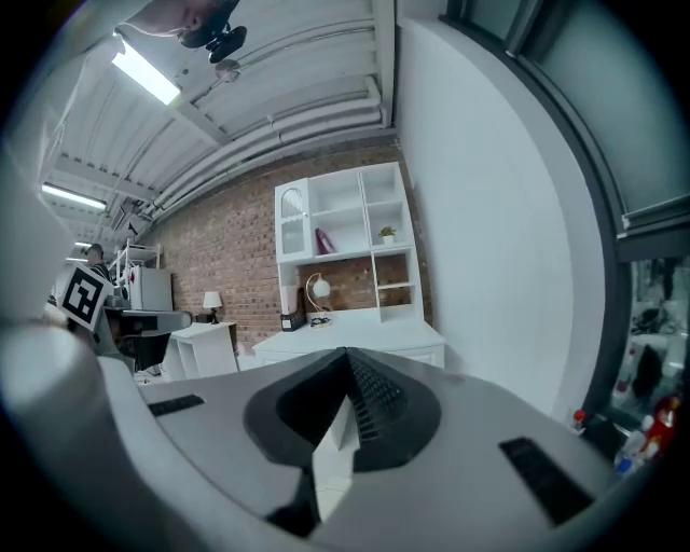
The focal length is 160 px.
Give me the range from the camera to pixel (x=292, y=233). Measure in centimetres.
Its depth is about 120.9 centimetres.
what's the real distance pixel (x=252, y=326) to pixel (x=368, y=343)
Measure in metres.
They're about 1.397 metres apart.
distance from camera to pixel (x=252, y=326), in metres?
About 1.577 metres.
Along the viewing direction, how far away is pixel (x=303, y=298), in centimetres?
Its depth is about 136.2 centimetres.
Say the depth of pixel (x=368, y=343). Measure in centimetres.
It's 78.7 centimetres away.
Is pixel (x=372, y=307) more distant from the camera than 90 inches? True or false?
false
